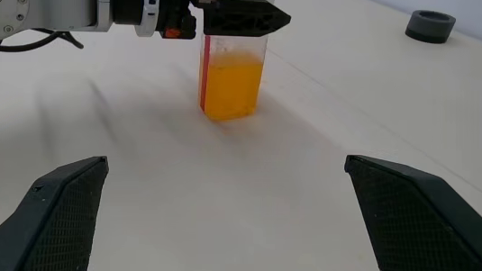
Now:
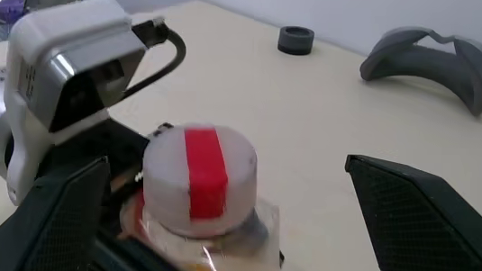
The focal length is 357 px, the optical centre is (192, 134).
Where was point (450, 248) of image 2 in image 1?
on the gripper
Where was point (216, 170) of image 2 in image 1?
moved
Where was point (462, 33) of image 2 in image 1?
out of view
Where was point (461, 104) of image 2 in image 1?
out of view
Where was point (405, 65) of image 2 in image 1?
out of view
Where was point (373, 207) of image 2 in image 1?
on the gripper
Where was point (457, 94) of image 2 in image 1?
out of view
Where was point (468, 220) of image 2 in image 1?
on the gripper
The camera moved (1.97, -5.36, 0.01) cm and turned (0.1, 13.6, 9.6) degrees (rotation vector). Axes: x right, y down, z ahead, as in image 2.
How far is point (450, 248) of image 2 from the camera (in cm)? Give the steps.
Same point in image 1: it moves with the camera, so can't triangulate
Depth ≈ 6.3 cm
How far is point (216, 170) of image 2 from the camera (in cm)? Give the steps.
Same point in image 1: it moved, so can't triangulate
Depth ≈ 10.6 cm
